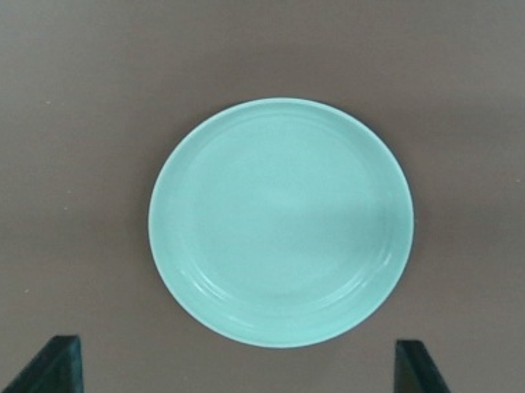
the green plate located at column 282, row 213 width estimate	20 centimetres
